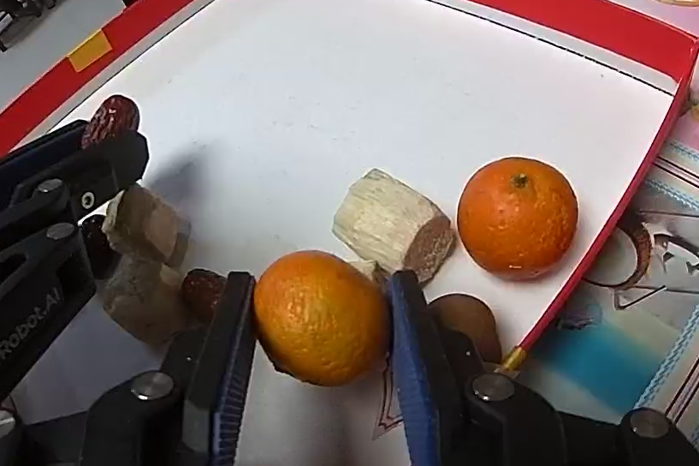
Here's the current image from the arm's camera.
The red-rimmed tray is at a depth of 236mm.
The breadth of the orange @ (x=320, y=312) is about 27mm.
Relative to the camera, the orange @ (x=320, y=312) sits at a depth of 101mm.
